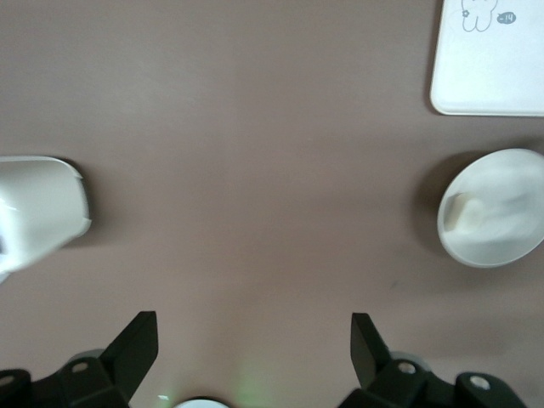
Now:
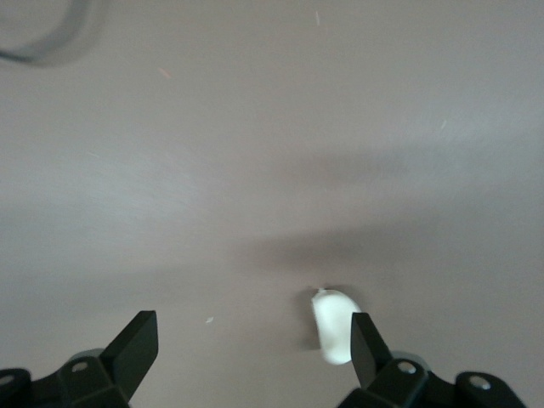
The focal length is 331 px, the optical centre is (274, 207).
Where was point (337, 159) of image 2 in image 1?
out of view
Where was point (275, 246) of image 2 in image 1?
[237, 54]
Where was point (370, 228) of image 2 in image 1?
[299, 48]
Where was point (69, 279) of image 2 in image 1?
[103, 63]
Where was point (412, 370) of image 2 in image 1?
on the gripper
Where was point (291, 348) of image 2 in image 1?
[242, 125]
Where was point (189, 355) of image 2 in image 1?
[178, 123]
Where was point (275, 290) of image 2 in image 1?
[235, 84]
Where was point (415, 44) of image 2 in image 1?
out of view
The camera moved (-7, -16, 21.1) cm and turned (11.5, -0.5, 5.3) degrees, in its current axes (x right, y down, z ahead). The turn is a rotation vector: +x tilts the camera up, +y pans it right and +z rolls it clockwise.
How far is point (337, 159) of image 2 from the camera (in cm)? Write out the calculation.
Same point in image 1: out of view, so can't triangulate
Depth ~ 31.5 cm
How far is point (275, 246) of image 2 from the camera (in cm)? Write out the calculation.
Same point in image 1: (237, 54)
Lens distortion: small
Corrected for the turn = (237, 54) rotated by (-11.5, 0.5, -5.3) degrees = (232, 132)
Parallax in y = 132 - 246 = -114 px
Pixels from centre = 132 - 207 = -75 px
Depth = (focal length * move down - pixels from centre * move ahead) / parallax = (331 * (-16) - (-75) * 21.1) / (-114) = (-5296 - (-1582.5)) / (-114) = -3713.5 / (-114) = 32.6 cm
